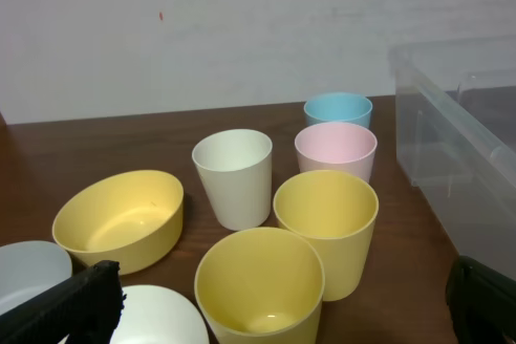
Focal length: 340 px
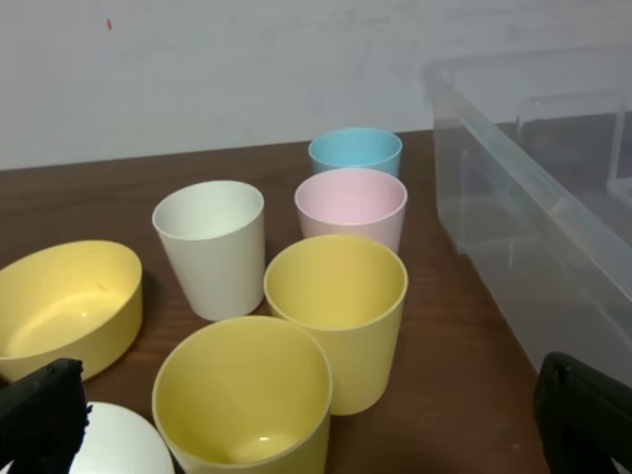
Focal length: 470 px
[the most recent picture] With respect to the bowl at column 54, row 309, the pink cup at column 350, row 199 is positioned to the right in the frame.
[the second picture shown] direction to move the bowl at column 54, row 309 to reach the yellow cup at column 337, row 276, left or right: right
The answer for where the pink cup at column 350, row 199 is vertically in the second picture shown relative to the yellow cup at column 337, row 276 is up.
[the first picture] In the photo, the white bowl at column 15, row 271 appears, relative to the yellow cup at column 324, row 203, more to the left.
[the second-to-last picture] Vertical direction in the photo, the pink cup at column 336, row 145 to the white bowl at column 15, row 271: down.
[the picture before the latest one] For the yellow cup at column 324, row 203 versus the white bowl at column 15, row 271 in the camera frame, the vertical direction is up.
